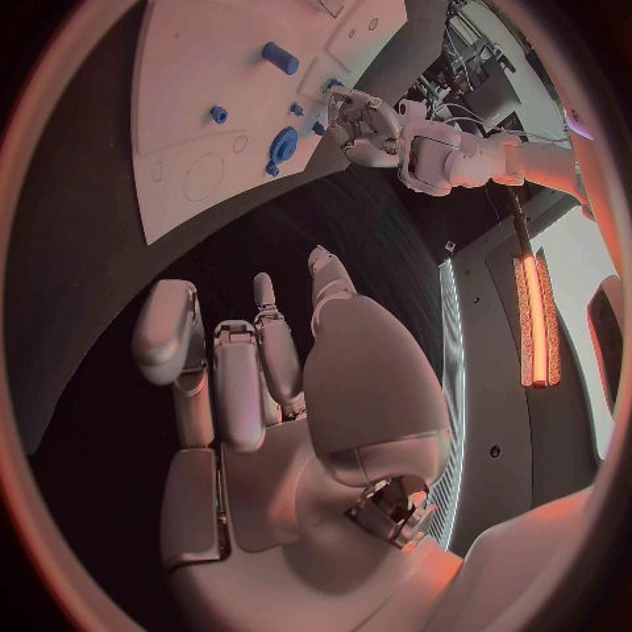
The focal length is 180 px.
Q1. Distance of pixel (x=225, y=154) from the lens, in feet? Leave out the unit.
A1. 0.6

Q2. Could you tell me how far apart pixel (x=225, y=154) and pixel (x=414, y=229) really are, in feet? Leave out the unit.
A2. 9.5

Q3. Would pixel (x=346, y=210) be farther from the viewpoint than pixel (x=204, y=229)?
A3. yes

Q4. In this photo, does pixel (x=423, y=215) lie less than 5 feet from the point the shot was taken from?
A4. no

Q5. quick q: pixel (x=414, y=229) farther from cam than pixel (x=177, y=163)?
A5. yes

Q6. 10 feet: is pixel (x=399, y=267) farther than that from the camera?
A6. no

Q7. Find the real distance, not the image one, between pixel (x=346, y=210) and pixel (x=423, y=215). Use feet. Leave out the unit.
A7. 6.6

